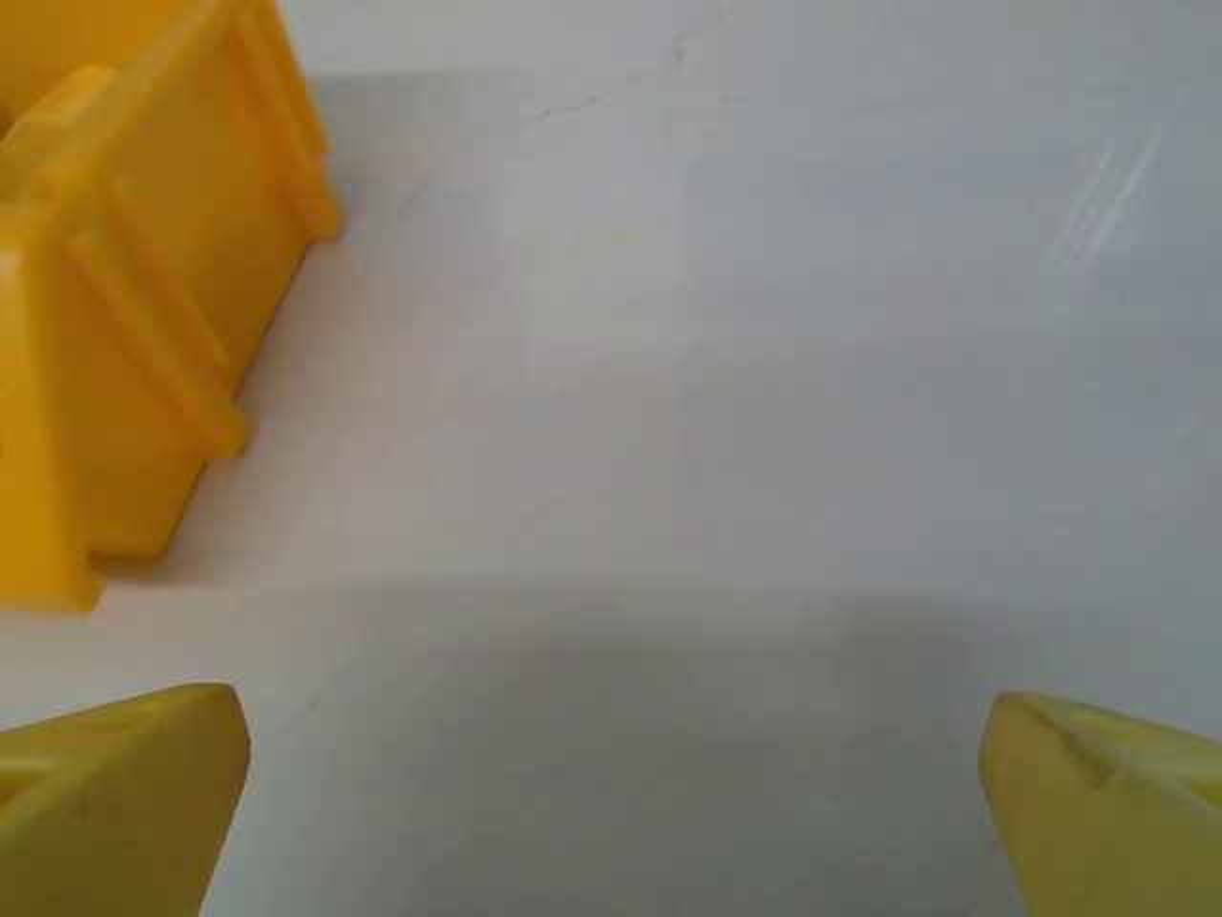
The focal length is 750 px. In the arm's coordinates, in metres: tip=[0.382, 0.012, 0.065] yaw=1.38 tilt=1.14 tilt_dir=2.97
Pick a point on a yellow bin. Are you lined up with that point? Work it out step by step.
Yellow bin: pixel (167, 199)
Spot straight below the gripper: (629, 824)
Offset right in the image: about -0.095 m
Offset up in the image: about 0.109 m
Image right, in the arm's axes = (cos(yaw), sin(yaw)) = (cos(1.38), sin(1.38)) = (0.190, 0.982)
Image up, in the arm's axes = (-sin(yaw), cos(yaw)) = (-0.982, 0.190)
Move = offset right * image right + offset up * image up = -0.095 * (0.190, 0.982) + 0.109 * (-0.982, 0.190) = (-0.125, -0.073) m
Target = tip + move = (0.382, 0.012) + (-0.125, -0.073) = (0.257, -0.061) m
Length of the move = sqrt((-0.125)^2 + (-0.073)^2) = 0.145 m
Lined up (within 0.02 m)? 0.145 >= 0.02, so no
